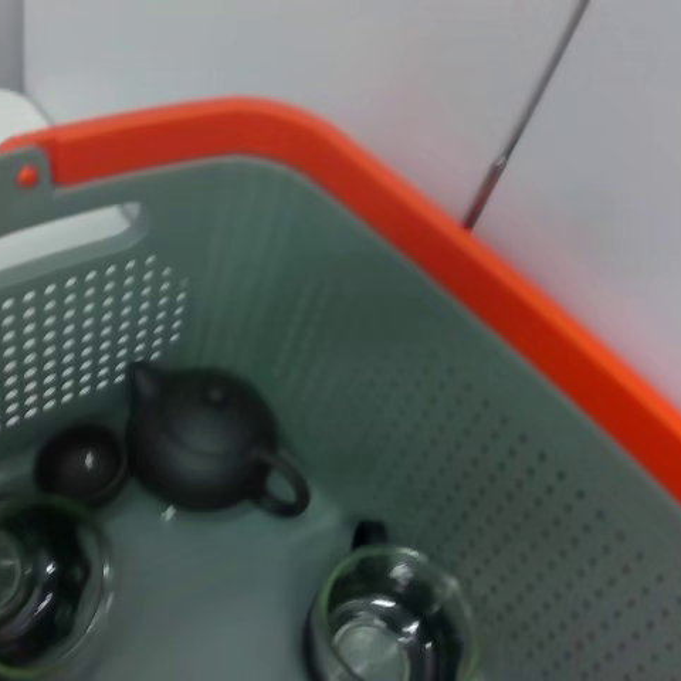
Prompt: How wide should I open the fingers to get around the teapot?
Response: 8.4 cm

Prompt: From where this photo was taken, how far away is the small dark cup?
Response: 44.5 cm

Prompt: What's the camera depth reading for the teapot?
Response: 44.9 cm

